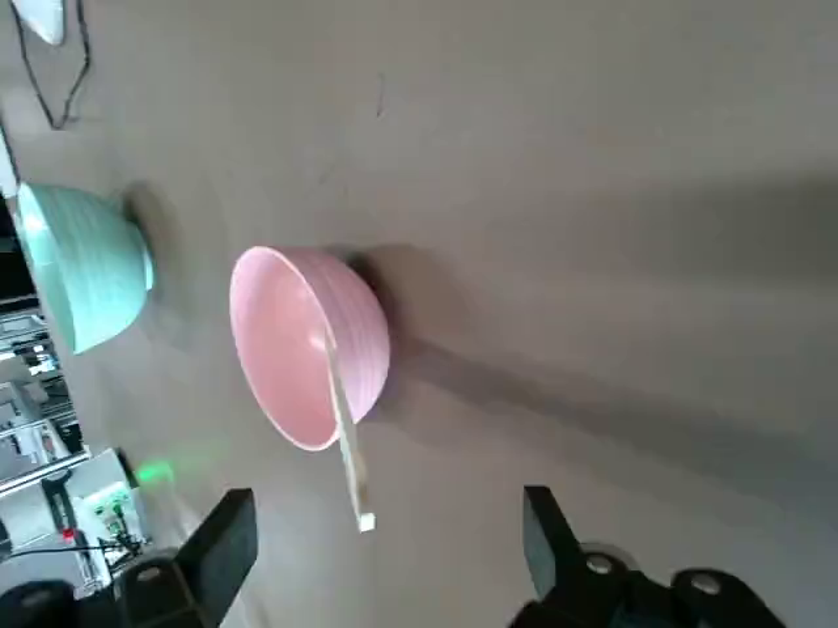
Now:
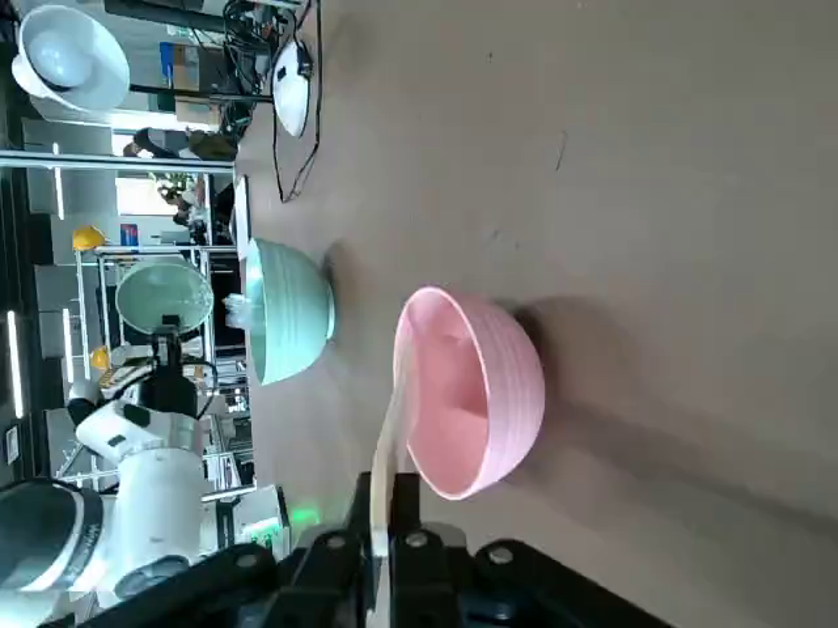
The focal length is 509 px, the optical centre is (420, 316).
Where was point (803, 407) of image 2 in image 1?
[602, 337]
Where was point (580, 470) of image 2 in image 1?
[430, 402]
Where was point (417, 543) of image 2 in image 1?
on the gripper
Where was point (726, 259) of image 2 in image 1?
[539, 212]
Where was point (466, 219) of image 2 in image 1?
[289, 162]
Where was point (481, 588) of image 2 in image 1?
on the gripper
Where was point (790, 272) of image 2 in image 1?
[589, 224]
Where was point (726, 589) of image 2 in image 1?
[552, 482]
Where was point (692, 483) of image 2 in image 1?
[523, 404]
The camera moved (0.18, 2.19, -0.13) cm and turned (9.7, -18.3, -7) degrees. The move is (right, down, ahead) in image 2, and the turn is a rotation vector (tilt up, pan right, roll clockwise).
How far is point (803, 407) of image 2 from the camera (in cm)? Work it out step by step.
In image 1: (602, 337)
Lens distortion: small
Corrected for the turn = (602, 337) rotated by (-9.7, 18.3, 7) degrees = (815, 477)
Parallax in y = 477 - 407 = 70 px
Pixels from centre = 477 - 316 = 161 px
Depth = (focal length * move down - pixels from centre * move ahead) / parallax = (509 * 2.19 - 161 * (-0.13)) / 70 = (1114.71 - (-20.93)) / 70 = 1135.64 / 70 = 16.2 cm
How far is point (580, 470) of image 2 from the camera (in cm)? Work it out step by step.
In image 1: (430, 402)
Lens distortion: small
Corrected for the turn = (430, 402) rotated by (-9.7, 18.3, 7) degrees = (586, 514)
Parallax in y = 514 - 470 = 44 px
Pixels from centre = 514 - 316 = 198 px
Depth = (focal length * move down - pixels from centre * move ahead) / parallax = (509 * 2.19 - 198 * (-0.13)) / 44 = (1114.71 - (-25.74)) / 44 = 1140.45 / 44 = 25.9 cm
